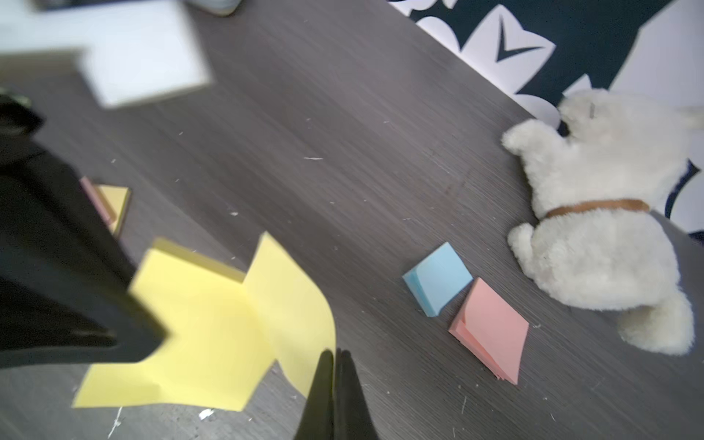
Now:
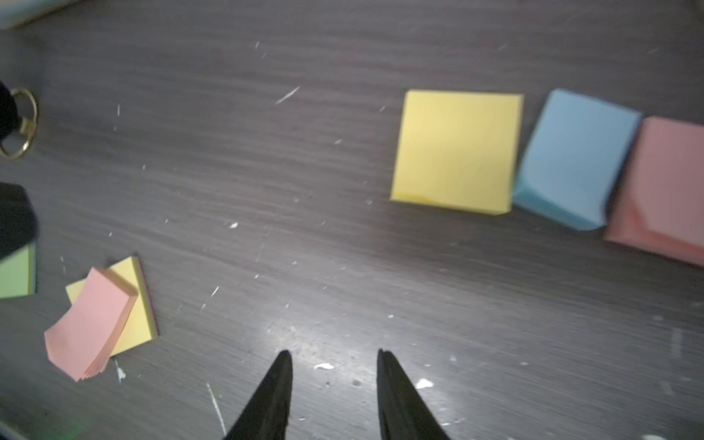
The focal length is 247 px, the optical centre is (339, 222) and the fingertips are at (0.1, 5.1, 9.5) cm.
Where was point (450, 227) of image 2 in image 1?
[376, 287]
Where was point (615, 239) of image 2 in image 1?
[452, 332]
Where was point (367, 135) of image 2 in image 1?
[352, 210]
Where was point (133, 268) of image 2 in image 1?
[123, 199]
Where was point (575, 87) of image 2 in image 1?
[454, 246]
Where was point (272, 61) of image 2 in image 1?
[312, 134]
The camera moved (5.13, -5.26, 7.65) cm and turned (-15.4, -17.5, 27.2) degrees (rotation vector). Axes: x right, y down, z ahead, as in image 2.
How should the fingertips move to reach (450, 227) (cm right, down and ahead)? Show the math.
In image 1: (376, 287)
Lens distortion: small, but non-square pixels can throw off triangulation
Estimated depth ≈ 18.2 cm
Right of the camera = (x - centre x) * depth / focal length = (450 - 339) * 18.2 / 247 = 8.2 cm
Down from the camera = (y - centre y) * depth / focal length = (227 - 222) * 18.2 / 247 = 0.4 cm
Offset = (right, down, depth) - fingertips = (8.2, 0.4, 18.2) - (0.1, 5.1, 9.5) = (8.1, -4.7, 8.7) cm
Is that point where the fingertips would close? no
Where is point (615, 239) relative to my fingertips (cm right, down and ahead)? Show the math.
In image 1: (452, 332)
Lens distortion: small, but non-square pixels can throw off triangulation
Estimated depth ≈ 15.4 cm
Right of the camera = (x - centre x) * depth / focal length = (615 - 339) * 15.4 / 247 = 17.2 cm
Down from the camera = (y - centre y) * depth / focal length = (239 - 222) * 15.4 / 247 = 1.1 cm
Offset = (right, down, depth) - fingertips = (17.2, 1.1, 15.4) - (0.1, 5.1, 9.5) = (17.1, -4.0, 5.9) cm
Is that point where the fingertips would close? no
